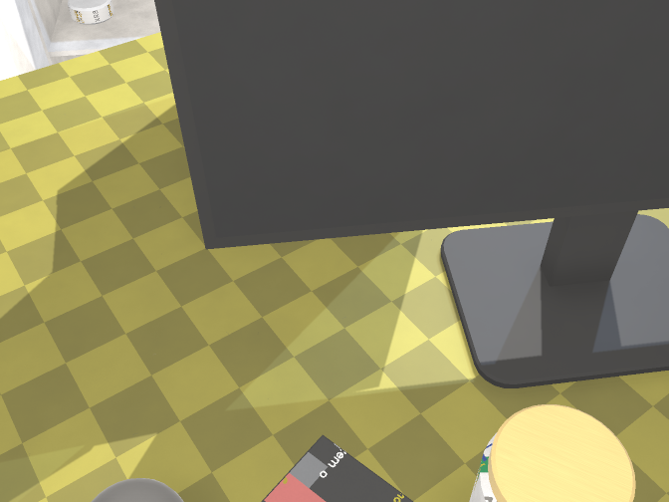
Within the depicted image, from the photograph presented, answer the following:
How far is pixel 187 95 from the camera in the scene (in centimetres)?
40.8

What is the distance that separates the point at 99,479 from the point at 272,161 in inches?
9.84

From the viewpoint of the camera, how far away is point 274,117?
0.425 meters

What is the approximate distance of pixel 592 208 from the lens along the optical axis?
0.516 m

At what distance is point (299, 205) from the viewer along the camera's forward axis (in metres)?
0.479

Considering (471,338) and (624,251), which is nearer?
(471,338)

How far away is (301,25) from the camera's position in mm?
384

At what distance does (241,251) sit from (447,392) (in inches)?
9.02

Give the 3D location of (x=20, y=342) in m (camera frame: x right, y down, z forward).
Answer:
(-0.251, 0.073, 0.572)

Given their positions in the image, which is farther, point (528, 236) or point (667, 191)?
point (528, 236)

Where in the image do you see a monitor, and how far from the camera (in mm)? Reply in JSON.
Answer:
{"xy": [503, 149], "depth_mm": 464}

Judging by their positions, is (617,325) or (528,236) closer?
(617,325)

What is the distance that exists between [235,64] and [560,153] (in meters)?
0.227

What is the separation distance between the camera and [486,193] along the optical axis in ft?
1.612

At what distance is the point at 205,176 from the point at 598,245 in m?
0.321

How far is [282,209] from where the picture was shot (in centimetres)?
48.0

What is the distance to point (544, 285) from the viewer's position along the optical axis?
1.947 ft

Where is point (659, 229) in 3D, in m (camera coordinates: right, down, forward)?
(0.304, -0.020, 0.639)
